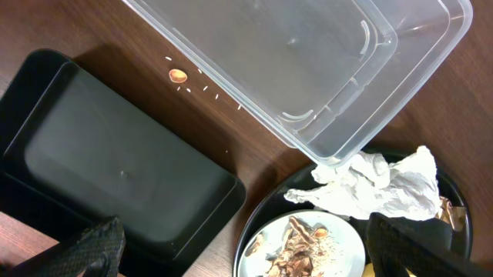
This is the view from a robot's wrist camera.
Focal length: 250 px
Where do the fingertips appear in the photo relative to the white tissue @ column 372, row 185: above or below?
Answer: below
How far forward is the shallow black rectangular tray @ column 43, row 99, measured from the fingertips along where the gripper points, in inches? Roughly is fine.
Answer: 8 inches
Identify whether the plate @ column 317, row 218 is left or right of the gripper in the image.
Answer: right
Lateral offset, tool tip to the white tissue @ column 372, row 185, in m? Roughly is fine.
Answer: 0.16 metres right
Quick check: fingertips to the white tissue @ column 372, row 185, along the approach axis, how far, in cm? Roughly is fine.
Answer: 19 centimetres
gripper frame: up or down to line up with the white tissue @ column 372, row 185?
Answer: down
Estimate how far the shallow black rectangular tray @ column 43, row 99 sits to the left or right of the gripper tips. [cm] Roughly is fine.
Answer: 24 centimetres left
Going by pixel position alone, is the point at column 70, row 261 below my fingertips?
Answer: yes
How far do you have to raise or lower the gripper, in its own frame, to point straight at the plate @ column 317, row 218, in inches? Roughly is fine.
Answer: 7 inches down
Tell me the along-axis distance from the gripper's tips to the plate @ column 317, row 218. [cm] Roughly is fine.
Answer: 20 centimetres
